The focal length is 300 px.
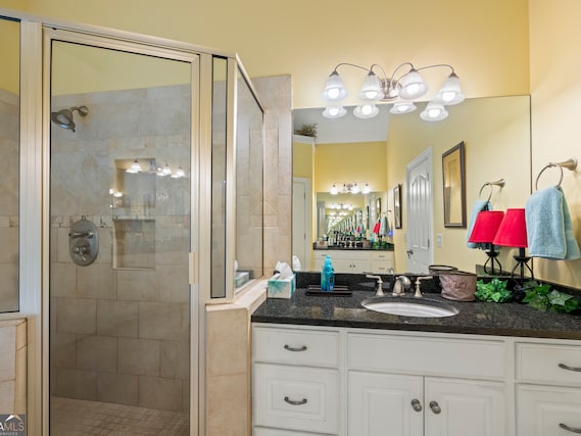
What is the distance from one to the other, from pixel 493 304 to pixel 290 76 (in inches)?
69.8

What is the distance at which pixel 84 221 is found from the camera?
1.70 metres

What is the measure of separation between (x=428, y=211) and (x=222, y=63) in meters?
1.43

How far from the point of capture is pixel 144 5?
2122mm

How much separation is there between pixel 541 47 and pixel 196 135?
1.90 m

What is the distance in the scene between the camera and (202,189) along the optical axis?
139 cm

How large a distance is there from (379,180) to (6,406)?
2059mm

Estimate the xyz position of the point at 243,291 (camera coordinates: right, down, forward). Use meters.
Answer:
(-0.24, 0.38, 1.56)

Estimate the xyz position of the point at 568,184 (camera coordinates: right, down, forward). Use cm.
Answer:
(134, -16, 147)

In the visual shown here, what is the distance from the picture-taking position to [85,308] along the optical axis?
1778mm

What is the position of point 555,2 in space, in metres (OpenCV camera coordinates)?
(1.34, -1.09, 1.54)

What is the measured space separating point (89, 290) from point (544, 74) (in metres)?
2.87

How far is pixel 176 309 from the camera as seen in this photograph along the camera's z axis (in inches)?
67.1

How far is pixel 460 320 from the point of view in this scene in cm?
129

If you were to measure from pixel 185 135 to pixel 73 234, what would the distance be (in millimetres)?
834

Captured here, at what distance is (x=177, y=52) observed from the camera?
1.40 meters

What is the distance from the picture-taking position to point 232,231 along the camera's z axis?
56.2 inches

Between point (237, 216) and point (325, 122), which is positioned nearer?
point (237, 216)

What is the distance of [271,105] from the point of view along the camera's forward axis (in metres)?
1.98

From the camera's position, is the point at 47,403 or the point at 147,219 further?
the point at 147,219
